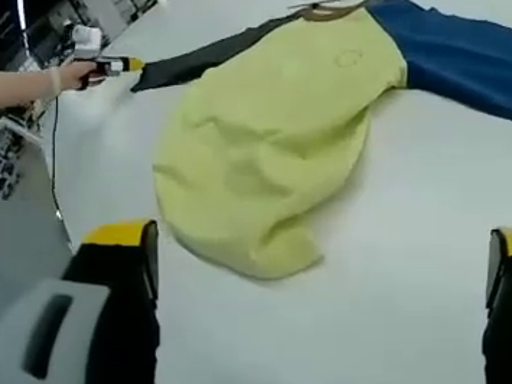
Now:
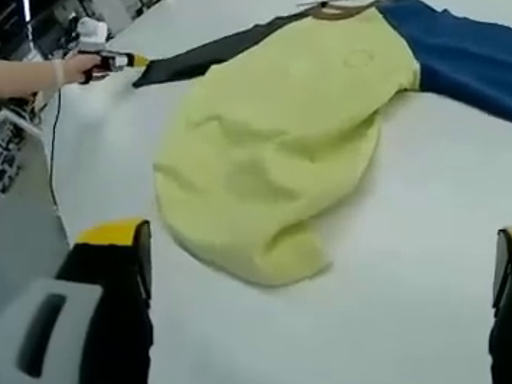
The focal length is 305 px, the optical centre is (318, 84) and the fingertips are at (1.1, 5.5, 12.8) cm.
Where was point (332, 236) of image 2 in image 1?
[324, 230]
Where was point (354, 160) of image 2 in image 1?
[344, 157]
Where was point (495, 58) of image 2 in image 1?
[481, 54]
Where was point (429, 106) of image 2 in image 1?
[416, 102]
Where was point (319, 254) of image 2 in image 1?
[311, 248]
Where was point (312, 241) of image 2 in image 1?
[304, 235]
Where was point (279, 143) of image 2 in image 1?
[272, 142]
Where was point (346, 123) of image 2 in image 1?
[337, 120]
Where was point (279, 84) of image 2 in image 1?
[272, 84]
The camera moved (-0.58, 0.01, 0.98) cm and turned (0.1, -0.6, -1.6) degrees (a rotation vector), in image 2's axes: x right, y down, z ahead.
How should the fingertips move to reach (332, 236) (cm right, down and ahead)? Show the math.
Same point in image 1: (324, 230)
Lens distortion: too large to triangulate
Depth by eye ~ 19.9 cm
Right of the camera ~ 1.0 cm
Down from the camera ~ 10.9 cm
From the fingertips = (right, down, depth) - fingertips = (1.0, 10.9, 19.9) - (1.1, 5.5, 12.8) = (-0.1, 5.4, 7.1) cm
Between the fingers? no
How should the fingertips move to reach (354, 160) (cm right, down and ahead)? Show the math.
Same point in image 1: (344, 157)
Lens distortion: small
Corrected for the turn = (344, 157) rotated by (-0.1, 0.6, 1.6) degrees = (345, 158)
Disparity in x = 345 - 354 = -9 px, too small to triangulate
Depth by eye ~ 22.6 cm
Right of the camera ~ 2.7 cm
Down from the camera ~ 5.8 cm
From the fingertips = (right, down, depth) - fingertips = (2.7, 5.8, 22.6) - (1.1, 5.5, 12.8) = (1.6, 0.3, 9.8) cm
Between the fingers? no
